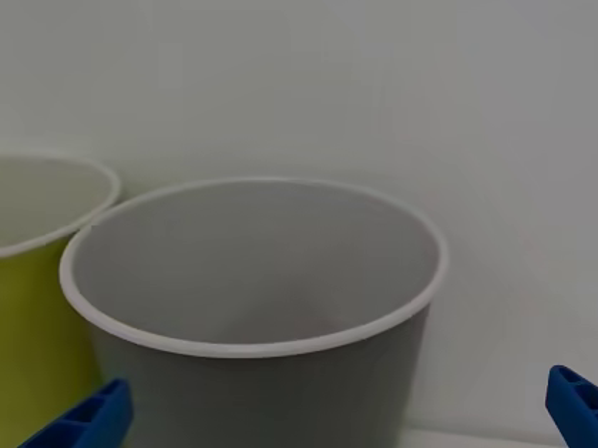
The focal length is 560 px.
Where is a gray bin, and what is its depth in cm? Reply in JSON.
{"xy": [270, 370], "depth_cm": 23.3}
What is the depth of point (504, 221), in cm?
41.5
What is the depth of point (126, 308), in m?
0.341
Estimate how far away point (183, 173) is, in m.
0.437
